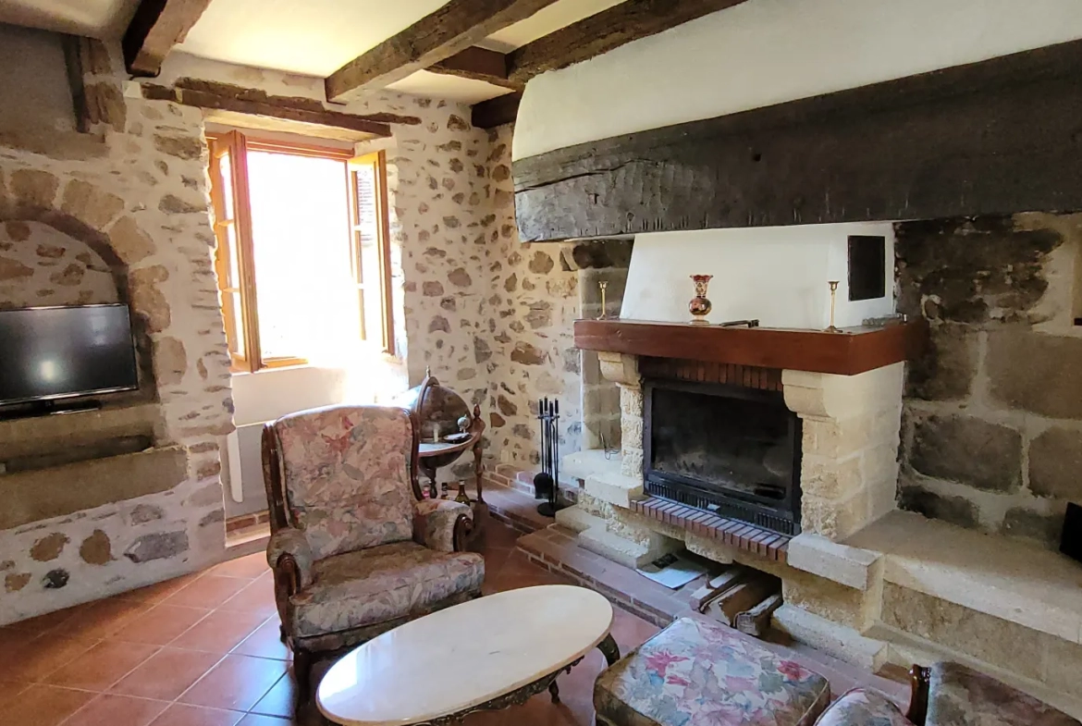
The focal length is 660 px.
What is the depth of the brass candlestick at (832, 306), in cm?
244.3
